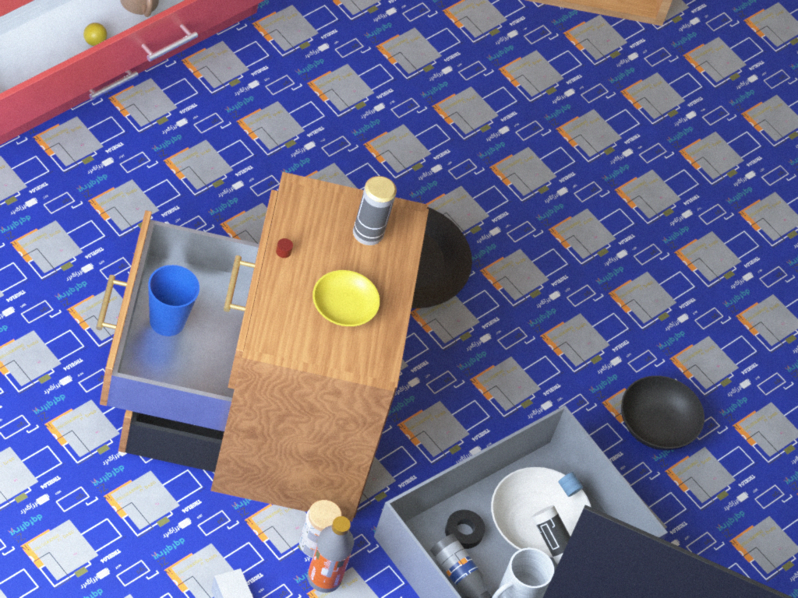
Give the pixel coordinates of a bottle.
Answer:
(460, 568)

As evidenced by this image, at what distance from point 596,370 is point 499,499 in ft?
1.234

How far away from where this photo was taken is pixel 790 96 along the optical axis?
18.667 ft

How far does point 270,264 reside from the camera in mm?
4703

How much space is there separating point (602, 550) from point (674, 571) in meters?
0.123

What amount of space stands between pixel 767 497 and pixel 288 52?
4.227 ft

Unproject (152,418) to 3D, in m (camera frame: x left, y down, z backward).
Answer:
(0.436, 0.211, -4.978)

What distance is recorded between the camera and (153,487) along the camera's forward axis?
16.152 feet

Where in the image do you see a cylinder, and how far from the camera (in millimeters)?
(284, 247), 4701 millimeters

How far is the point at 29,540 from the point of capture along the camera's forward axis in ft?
15.821

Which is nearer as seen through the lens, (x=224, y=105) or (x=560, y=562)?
(x=560, y=562)

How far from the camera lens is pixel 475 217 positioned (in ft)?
17.648

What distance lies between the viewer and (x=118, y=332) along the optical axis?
15.627 ft

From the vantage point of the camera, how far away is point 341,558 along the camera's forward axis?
4771mm

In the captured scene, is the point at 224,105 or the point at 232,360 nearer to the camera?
the point at 232,360

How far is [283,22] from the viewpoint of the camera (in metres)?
5.568

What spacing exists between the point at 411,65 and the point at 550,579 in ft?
3.980

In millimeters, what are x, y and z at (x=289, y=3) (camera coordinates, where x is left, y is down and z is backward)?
(218, -588, -5599)

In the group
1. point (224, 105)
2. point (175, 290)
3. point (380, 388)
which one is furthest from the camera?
point (224, 105)
